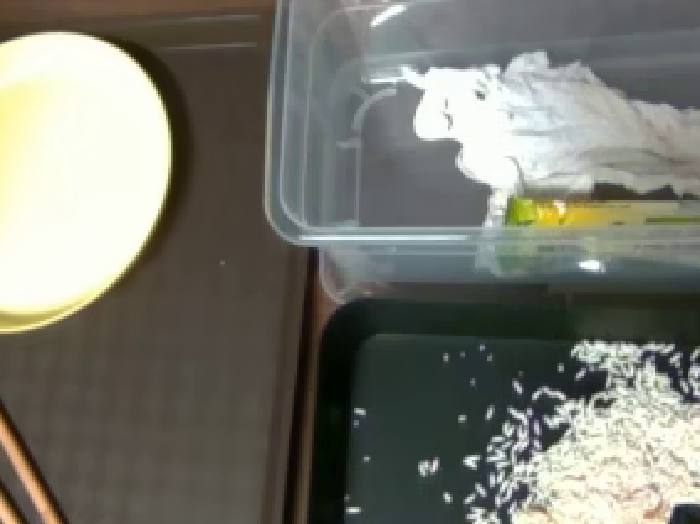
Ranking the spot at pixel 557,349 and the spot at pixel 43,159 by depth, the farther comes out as the spot at pixel 43,159.
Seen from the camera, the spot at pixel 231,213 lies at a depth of 0.438 m.
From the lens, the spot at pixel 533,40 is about 0.416 m away.
